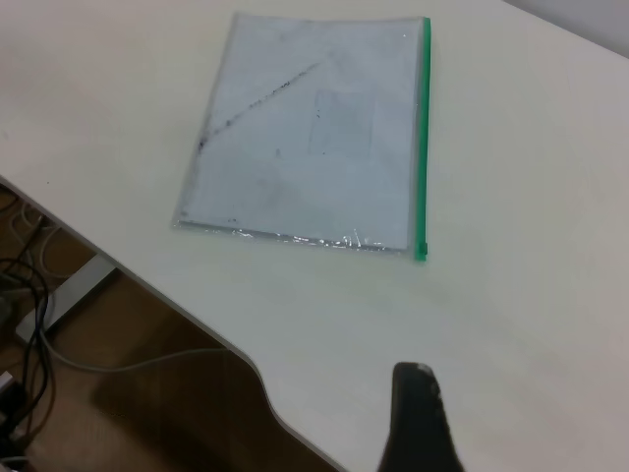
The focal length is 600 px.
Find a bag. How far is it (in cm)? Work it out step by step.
Position in the image: (306, 129)
Edge pixels: (207, 108), (426, 139)
Size in the image = sqrt((426 - 207)^2 + (139 - 108)^2) = 221 px
True size ≈ 23.4 cm
Distance from the camera = focal length * true size / size in the image = 600 * 23.4 / 221 = 63.5 cm
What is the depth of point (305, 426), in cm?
46.5
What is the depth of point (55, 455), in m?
1.22
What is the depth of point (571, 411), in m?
0.48
